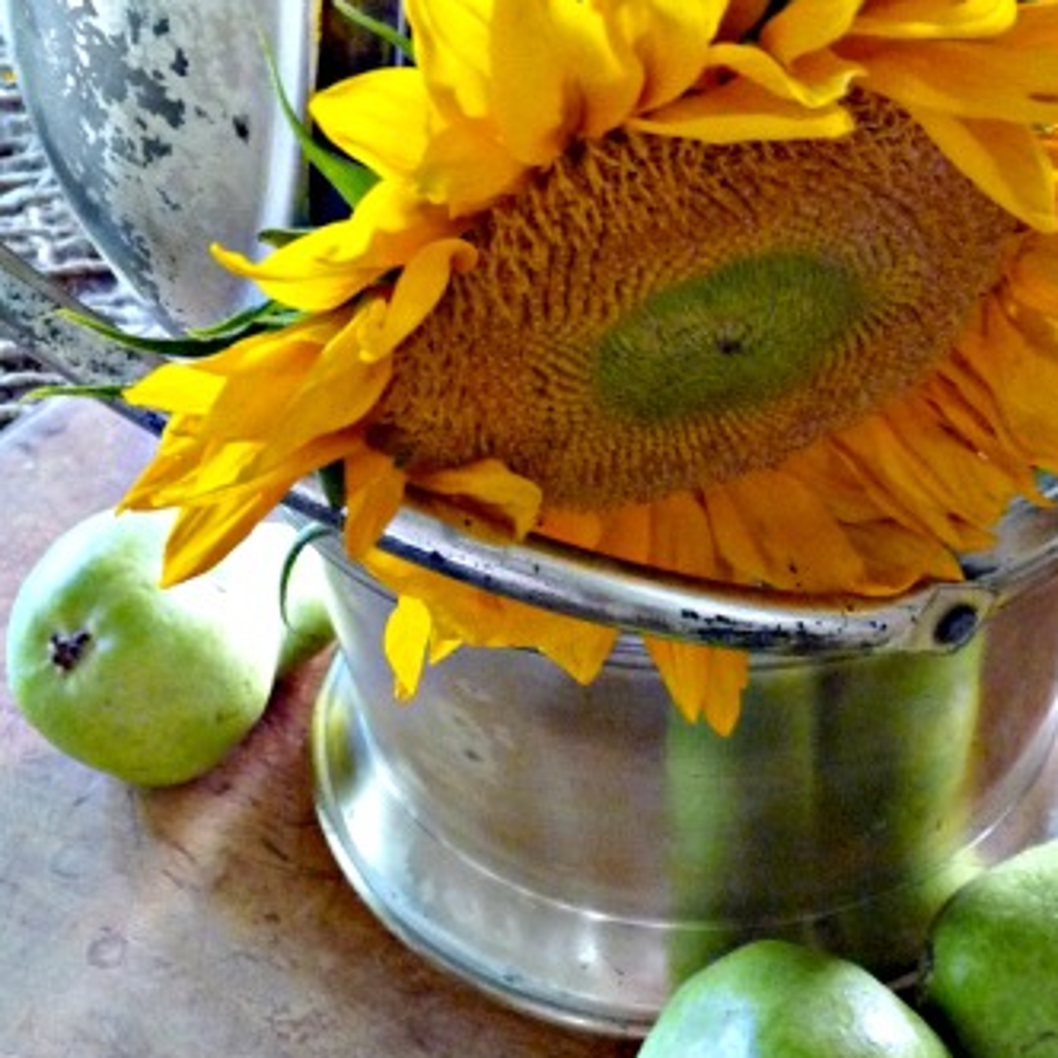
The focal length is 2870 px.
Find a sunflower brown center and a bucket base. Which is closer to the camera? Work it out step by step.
Sunflower brown center: pixel (693, 310), depth ~ 44.2 cm
Bucket base: pixel (632, 944), depth ~ 58.6 cm
Compare the depths: 44.2 < 58.6
Closer: sunflower brown center
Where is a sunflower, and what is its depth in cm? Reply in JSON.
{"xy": [753, 253], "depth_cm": 43.8}
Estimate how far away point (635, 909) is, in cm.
58.5
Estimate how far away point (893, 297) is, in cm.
46.0
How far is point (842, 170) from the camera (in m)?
0.432
